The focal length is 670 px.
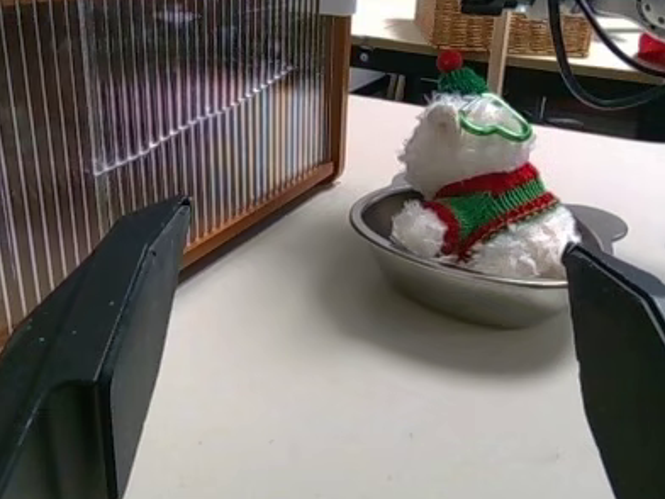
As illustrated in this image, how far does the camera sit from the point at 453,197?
361 millimetres

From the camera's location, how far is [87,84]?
11.05 inches

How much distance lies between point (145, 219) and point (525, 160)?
0.976ft

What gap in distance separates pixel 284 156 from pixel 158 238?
358 millimetres

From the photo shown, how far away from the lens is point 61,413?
0.225 ft

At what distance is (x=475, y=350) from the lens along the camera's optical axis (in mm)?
337

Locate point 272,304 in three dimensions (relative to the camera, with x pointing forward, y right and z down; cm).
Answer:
(36.4, -3.2, 2.9)

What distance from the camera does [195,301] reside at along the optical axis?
36.0cm

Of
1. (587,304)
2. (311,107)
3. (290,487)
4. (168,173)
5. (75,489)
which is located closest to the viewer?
(75,489)

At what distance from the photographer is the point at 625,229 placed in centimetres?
38.1

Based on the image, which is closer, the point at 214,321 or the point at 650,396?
the point at 650,396

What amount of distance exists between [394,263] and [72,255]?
0.159 meters

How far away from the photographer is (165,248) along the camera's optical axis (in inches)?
3.63

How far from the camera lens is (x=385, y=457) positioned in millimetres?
272

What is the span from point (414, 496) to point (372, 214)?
0.176 meters

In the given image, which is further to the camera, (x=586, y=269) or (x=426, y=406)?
(x=426, y=406)

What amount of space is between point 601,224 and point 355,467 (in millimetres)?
214

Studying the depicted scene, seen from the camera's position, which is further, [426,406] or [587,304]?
[426,406]

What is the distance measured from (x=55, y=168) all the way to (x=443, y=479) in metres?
0.201

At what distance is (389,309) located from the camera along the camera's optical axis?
36.6 centimetres

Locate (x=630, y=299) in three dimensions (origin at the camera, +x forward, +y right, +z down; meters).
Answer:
(0.088, 0.039, 0.007)

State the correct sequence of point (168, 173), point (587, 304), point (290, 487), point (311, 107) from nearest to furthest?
point (587, 304), point (290, 487), point (168, 173), point (311, 107)

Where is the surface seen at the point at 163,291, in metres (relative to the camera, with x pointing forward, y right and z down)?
(0.092, -0.023, 0.006)
